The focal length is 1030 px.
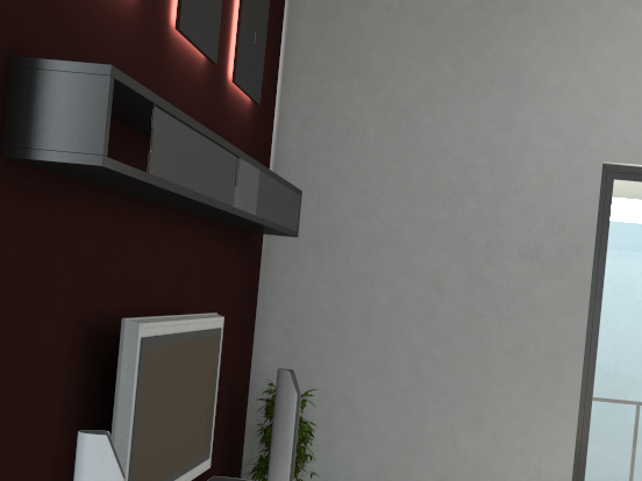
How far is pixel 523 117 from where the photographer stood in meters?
6.95

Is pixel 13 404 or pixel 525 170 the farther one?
pixel 525 170

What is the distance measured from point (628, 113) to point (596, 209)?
2.25 feet

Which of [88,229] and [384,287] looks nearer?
[88,229]

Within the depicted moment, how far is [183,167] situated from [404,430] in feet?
11.4

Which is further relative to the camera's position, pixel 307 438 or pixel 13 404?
pixel 307 438

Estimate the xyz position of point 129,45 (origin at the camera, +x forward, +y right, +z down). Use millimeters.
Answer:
(4220, -745, -762)

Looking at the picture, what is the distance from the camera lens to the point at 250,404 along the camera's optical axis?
7094 mm

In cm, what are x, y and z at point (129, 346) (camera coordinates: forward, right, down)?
(396, -72, 40)

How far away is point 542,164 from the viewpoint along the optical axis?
691 cm

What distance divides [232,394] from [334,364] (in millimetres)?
804

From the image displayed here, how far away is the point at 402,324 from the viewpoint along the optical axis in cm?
698

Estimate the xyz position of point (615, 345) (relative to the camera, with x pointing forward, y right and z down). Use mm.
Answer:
(6875, 2013, 716)

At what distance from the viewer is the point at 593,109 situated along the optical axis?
6884 millimetres

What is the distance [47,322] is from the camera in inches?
142

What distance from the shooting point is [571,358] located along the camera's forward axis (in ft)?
22.3

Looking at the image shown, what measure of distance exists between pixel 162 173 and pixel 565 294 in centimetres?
384

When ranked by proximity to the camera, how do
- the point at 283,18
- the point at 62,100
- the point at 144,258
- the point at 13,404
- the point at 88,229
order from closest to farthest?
the point at 62,100
the point at 13,404
the point at 88,229
the point at 144,258
the point at 283,18

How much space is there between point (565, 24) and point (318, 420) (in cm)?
316

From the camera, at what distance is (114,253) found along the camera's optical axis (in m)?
4.23

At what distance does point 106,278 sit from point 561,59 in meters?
3.95

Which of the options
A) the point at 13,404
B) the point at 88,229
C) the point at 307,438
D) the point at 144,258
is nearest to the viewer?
the point at 13,404

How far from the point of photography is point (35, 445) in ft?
11.8
